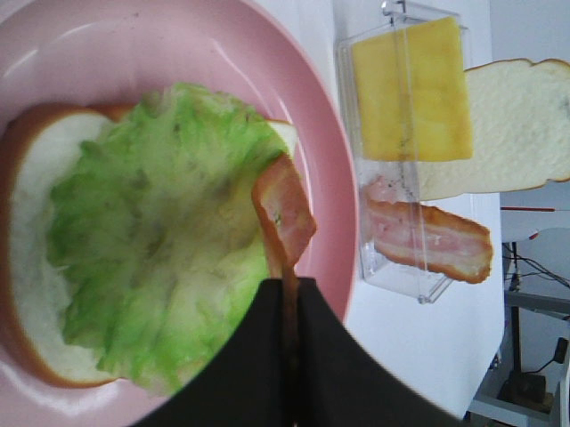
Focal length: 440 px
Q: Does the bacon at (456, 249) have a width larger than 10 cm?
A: no
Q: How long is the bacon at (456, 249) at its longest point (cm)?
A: 8.8
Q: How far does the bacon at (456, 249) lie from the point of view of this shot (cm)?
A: 27.1
